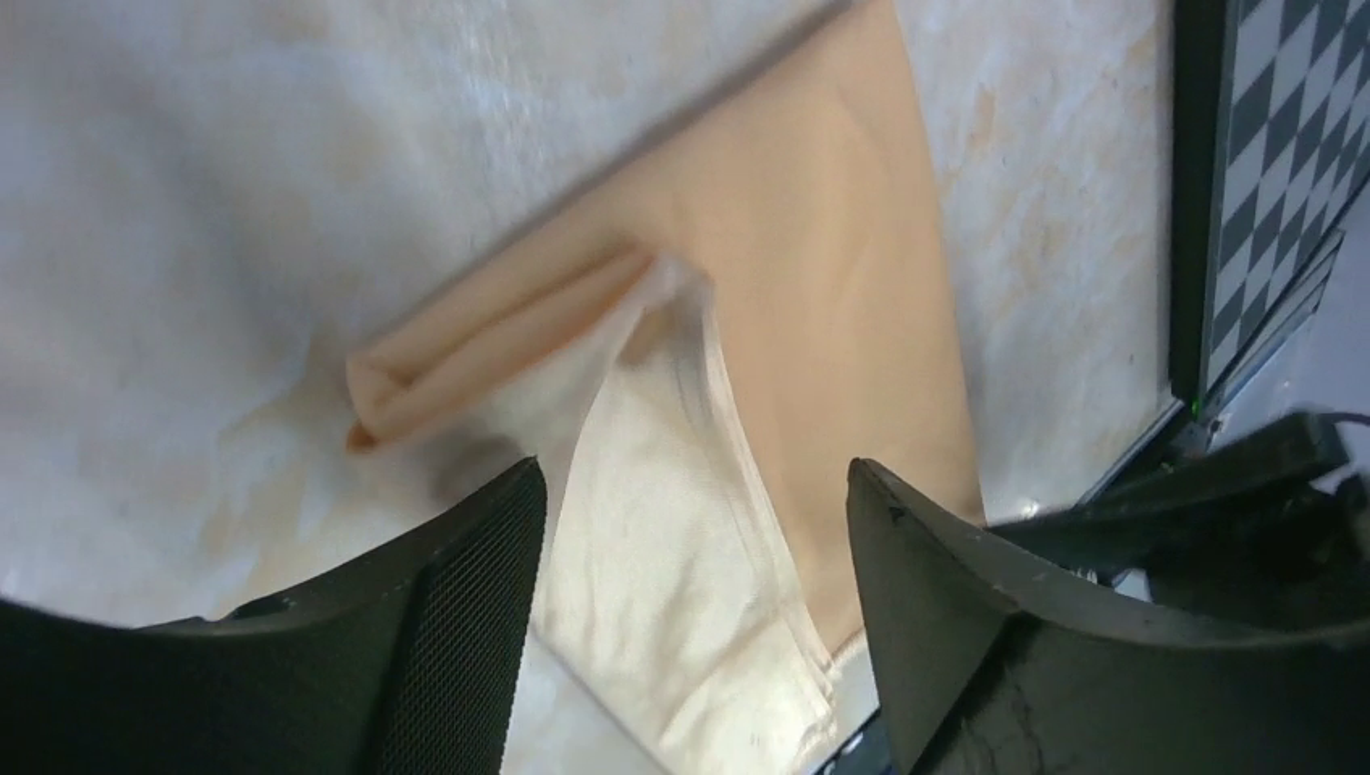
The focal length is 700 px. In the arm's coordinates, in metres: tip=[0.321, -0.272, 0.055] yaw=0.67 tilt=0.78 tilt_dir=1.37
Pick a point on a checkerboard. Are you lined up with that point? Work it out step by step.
Checkerboard: at (1296, 117)
Going straight down, the gripper lands at: (607, 417)
Offset right in the image ≈ 0.391 m
Offset up in the image ≈ 0.069 m
Image right, in the arm's axes = (cos(yaw), sin(yaw)) = (cos(0.67), sin(0.67)) = (0.784, 0.621)
Image up, in the arm's axes = (-sin(yaw), cos(yaw)) = (-0.621, 0.784)
Move = offset right × image right + offset up × image up = 0.391 × (0.784, 0.621) + 0.069 × (-0.621, 0.784) = (0.264, 0.297) m
New position = tip + move = (0.321, -0.272) + (0.264, 0.297) = (0.585, 0.025) m
Length of the move = √(0.264² + 0.297²) = 0.397 m
Lined up (within 0.02 m)? 0.397 ≥ 0.02, so no
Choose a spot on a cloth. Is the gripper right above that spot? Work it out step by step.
Cloth: at (697, 609)
Going straight down, the gripper lands at: (607, 417)
Offset right in the image ≈ 0.034 m
Offset up in the image ≈ -0.082 m
Image right, in the arm's axes = (cos(yaw), sin(yaw)) = (cos(0.67), sin(0.67)) = (0.784, 0.621)
Image up, in the arm's axes = (-sin(yaw), cos(yaw)) = (-0.621, 0.784)
Move = offset right × image right + offset up × image up = 0.034 × (0.784, 0.621) + (-0.082) × (-0.621, 0.784) = (0.078, -0.043) m
New position = tip + move = (0.321, -0.272) + (0.078, -0.043) = (0.399, -0.315) m
Length of the move = √(0.078² + (-0.043)²) = 0.089 m
Lined up (within 0.02 m)? 0.089 ≥ 0.02, so no
